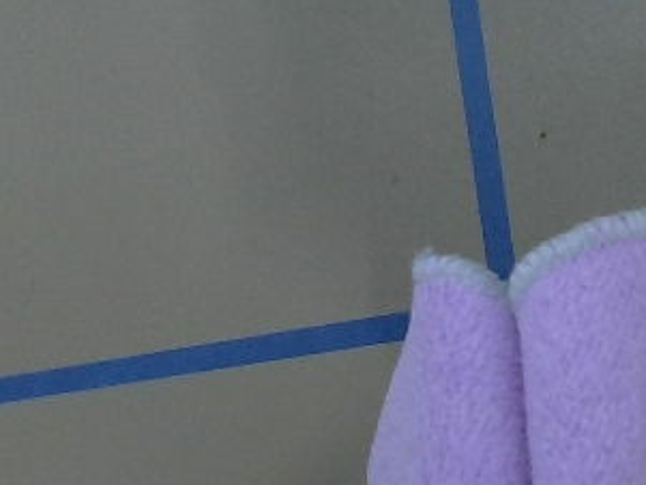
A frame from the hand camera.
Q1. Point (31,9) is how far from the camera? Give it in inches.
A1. 16.1

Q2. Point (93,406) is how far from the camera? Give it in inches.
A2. 15.4

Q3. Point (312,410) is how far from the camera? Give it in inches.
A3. 14.2

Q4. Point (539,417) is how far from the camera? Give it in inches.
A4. 7.0

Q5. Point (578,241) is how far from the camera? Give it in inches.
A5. 7.5

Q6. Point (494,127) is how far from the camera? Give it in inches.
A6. 13.6

